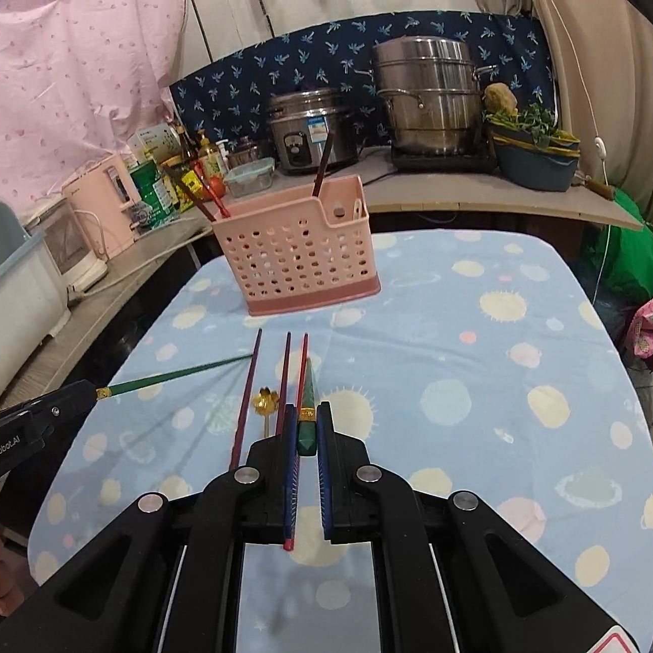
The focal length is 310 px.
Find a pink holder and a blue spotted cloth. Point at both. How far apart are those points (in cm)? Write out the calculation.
Pink holder: at (296, 250), depth ≈ 36.4 cm
Blue spotted cloth: at (480, 375), depth ≈ 26.6 cm
Difference in the image plane ≈ 22.9 cm
Depth difference = 36.4 - 26.6 = 9.8 cm
Straight-line distance = sqrt(difference in the image plane^2 + depth difference^2) = sqrt(22.9^2 + 9.8^2) = 24.9 cm
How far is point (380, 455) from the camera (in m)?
0.242
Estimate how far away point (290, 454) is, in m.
0.088
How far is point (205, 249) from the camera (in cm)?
80.9
